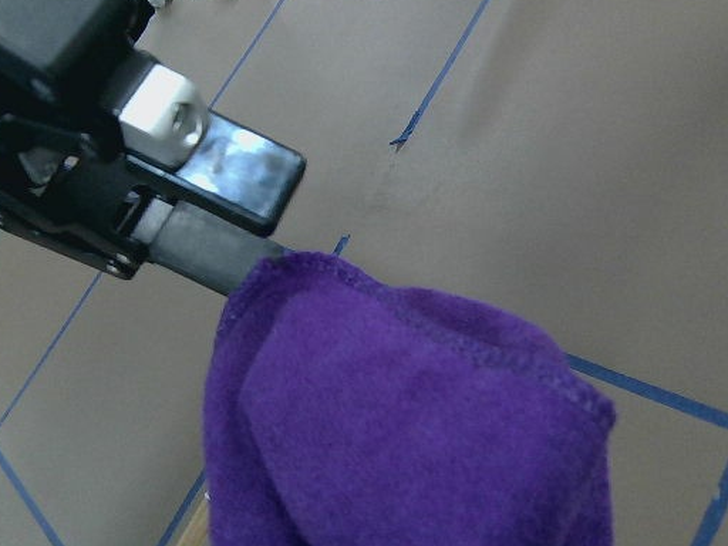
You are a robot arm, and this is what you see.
Of the two, the point at (201, 27) and the point at (122, 451), which one is farther back?
a) the point at (122, 451) b) the point at (201, 27)
Answer:
b
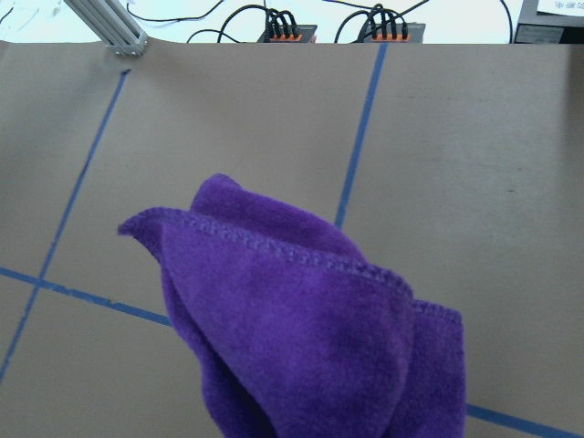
Of the two, the point at (52, 258) and the point at (38, 99), which one is farther back?
a) the point at (38, 99) b) the point at (52, 258)
Answer:
a
